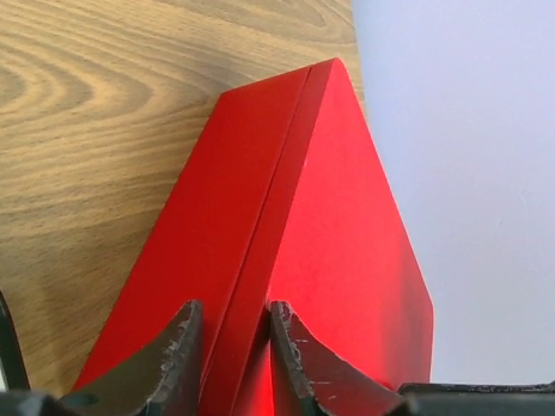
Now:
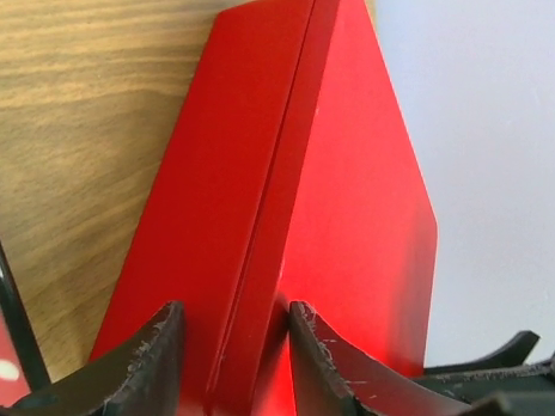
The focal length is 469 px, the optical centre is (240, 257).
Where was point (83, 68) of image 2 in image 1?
[104, 195]
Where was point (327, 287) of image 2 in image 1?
hidden
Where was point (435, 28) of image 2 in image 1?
[424, 134]
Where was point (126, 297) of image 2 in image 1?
hidden
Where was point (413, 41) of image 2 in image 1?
[404, 146]
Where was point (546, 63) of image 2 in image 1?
[528, 167]
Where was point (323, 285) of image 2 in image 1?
hidden
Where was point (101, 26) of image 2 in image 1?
[122, 158]
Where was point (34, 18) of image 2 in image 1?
[65, 156]
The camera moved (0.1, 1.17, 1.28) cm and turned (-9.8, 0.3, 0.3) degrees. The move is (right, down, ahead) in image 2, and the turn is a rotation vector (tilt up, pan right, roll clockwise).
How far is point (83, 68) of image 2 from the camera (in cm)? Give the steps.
Same point in image 1: (104, 195)
Lens distortion: small
Without the rotation = (104, 195) rotated by (9.8, -0.3, -0.3) degrees = (95, 111)
Shift in y = 111 − 68 = 43 px
Pixels from centre = 111 − 257 = -146 px
Depth = (focal length × move down − pixels from centre × move ahead) ÷ shift = (469 × 1.17 − (-146) × 1.28) ÷ 43 = (548.73 − (-186.88)) ÷ 43 = 735.61 ÷ 43 = 17.1 cm
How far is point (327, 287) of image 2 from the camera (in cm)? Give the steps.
Same point in image 1: hidden, so can't triangulate
Depth ≈ 18.5 cm
